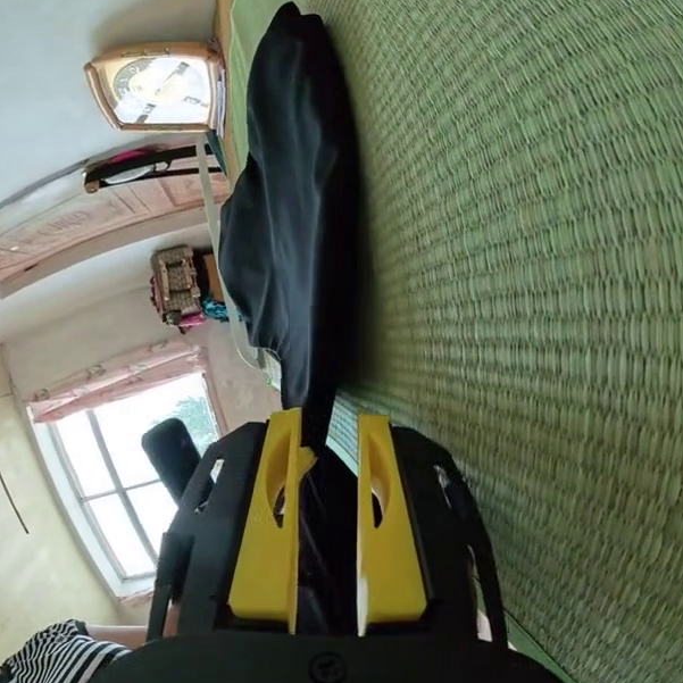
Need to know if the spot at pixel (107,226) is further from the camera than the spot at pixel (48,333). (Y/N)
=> N
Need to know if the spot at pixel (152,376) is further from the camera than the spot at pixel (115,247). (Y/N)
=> Y
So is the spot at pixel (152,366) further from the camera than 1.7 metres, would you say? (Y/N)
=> Y
